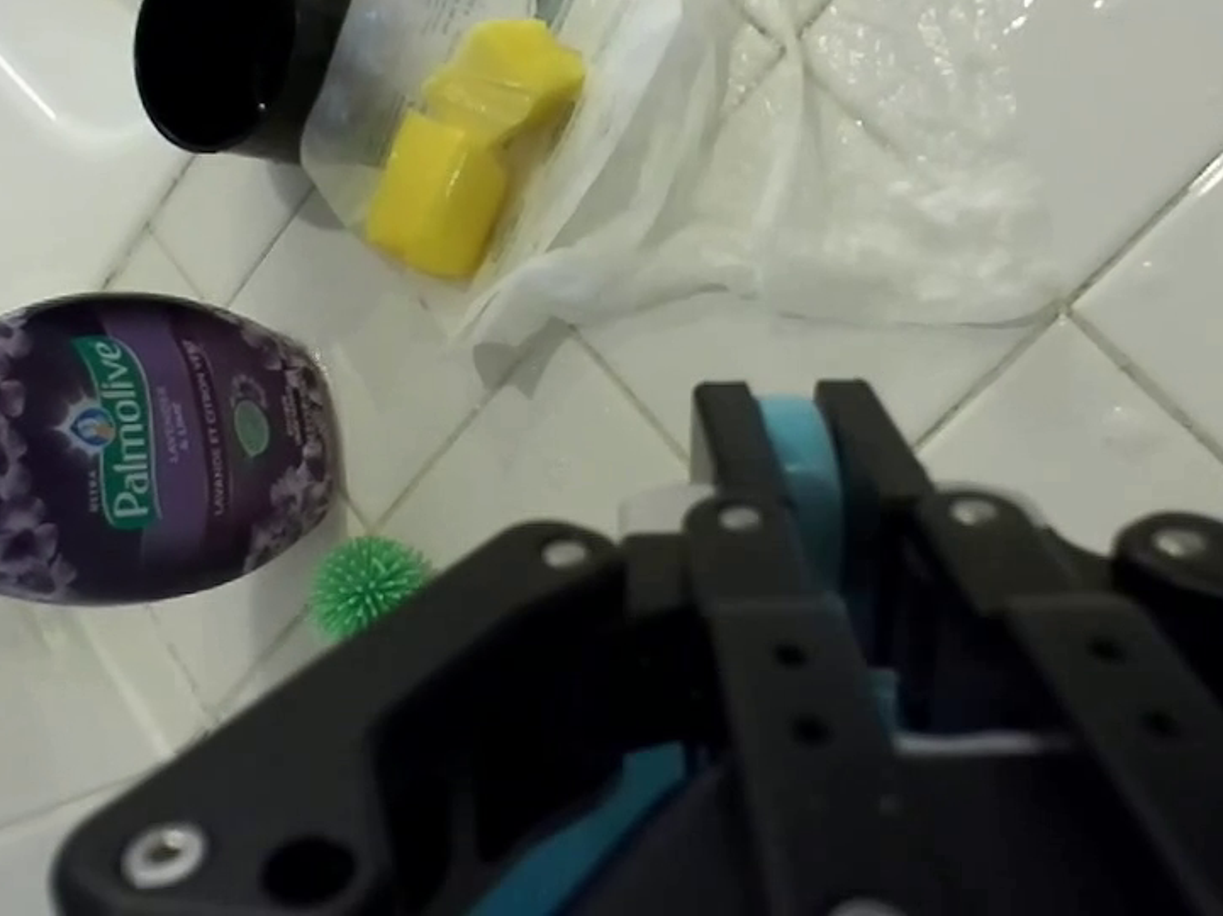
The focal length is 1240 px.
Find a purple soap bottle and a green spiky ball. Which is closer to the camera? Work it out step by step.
Purple soap bottle: pixel (75, 460), depth ≈ 36.3 cm
Green spiky ball: pixel (370, 574), depth ≈ 41.8 cm
Depths: 36.3 < 41.8
Closer: purple soap bottle
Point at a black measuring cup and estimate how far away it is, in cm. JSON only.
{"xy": [241, 5], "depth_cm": 43.2}
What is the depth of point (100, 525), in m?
0.369
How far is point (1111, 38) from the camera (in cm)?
33.3
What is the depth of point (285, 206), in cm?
48.0
